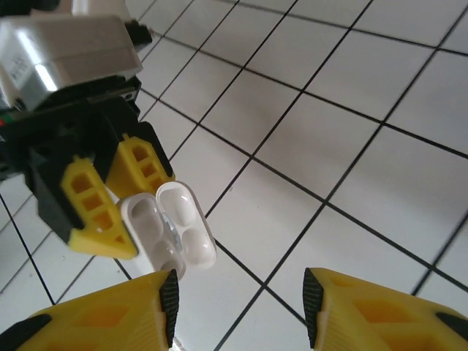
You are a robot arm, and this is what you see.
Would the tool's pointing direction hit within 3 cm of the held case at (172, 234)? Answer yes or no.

no

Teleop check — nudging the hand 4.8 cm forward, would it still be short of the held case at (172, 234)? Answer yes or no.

yes

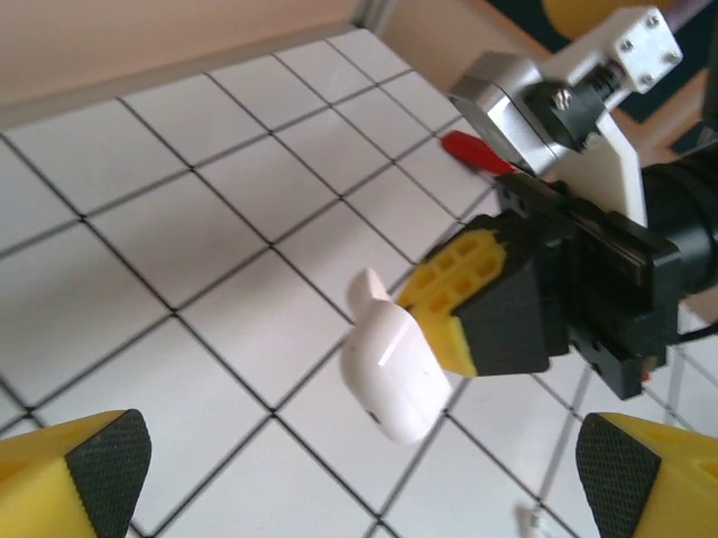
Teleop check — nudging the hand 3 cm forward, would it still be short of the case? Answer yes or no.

yes

